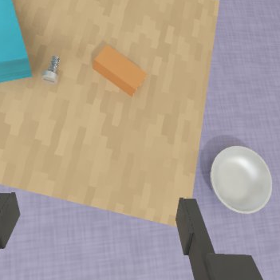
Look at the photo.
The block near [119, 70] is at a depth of 37 centimeters.
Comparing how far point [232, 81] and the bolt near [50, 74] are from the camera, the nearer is the bolt near [50, 74].
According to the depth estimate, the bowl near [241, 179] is 41 centimeters from the camera.
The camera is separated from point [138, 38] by 43 centimeters.
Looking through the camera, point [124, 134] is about 38 centimeters away.
